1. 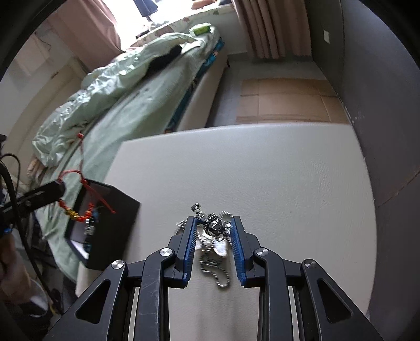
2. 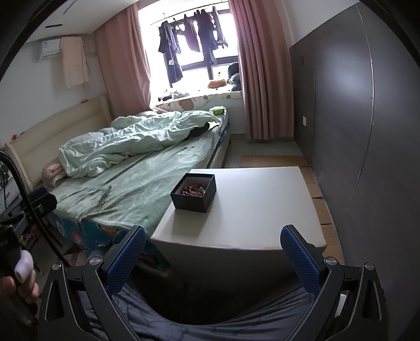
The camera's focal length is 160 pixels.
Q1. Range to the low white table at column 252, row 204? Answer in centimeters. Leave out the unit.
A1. 44.7

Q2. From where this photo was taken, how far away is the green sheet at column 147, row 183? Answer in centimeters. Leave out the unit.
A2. 62.7

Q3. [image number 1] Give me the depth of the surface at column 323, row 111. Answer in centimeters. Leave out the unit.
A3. 69.3

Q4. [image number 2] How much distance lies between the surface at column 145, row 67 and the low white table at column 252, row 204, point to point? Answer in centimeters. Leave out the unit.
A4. 216.1

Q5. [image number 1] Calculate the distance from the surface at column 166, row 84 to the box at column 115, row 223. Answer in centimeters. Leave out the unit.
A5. 48.6

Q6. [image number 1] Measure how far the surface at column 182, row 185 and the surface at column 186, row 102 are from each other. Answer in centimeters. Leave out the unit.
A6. 52.9

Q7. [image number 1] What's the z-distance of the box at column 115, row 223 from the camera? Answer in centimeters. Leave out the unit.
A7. 18.2

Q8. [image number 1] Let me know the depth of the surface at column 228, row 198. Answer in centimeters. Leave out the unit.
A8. 17.9

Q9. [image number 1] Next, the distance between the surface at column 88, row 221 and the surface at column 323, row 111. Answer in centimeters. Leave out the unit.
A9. 106.1

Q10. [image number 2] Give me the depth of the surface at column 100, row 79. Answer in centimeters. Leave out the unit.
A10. 182.0

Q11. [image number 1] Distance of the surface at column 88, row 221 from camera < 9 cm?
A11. No.

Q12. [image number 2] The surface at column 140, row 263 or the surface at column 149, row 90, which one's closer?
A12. surface at column 140, row 263

